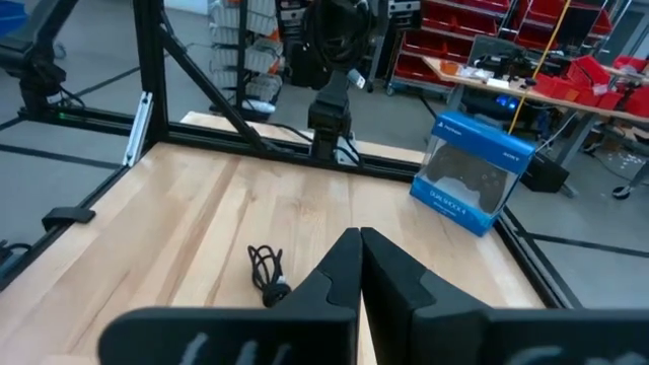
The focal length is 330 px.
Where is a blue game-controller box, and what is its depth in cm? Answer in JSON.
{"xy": [477, 160], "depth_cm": 59.0}
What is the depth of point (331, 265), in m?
0.075
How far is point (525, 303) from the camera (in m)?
0.497
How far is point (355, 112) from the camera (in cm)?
347.7
